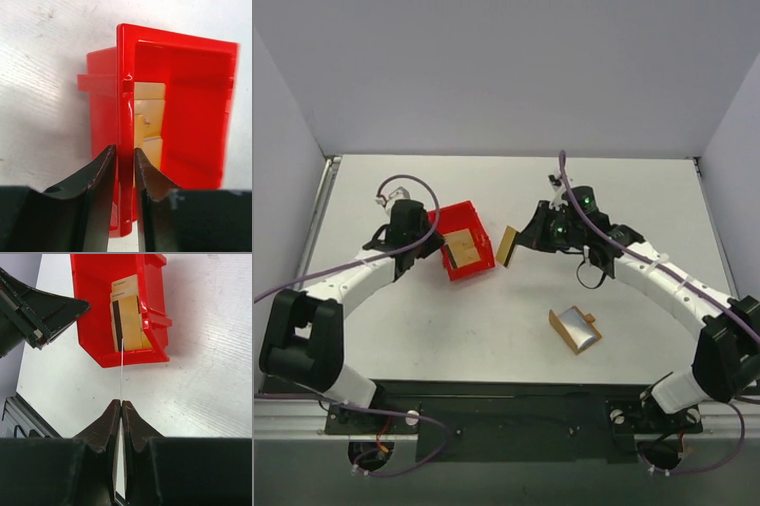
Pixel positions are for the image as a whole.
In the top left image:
(1) Please estimate the fingertips' distance from the red bin at (196, 121).
Solution: Around 10.6 cm.
